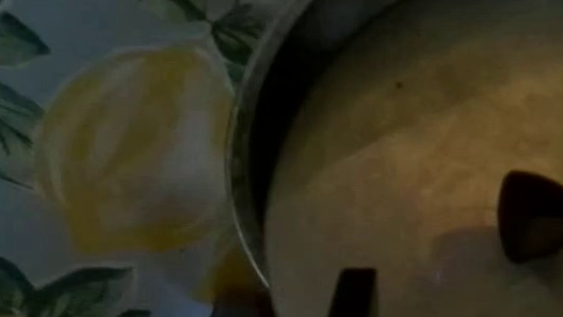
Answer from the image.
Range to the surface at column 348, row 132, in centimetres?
22
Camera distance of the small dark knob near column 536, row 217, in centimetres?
17
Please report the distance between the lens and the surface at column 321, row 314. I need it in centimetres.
22
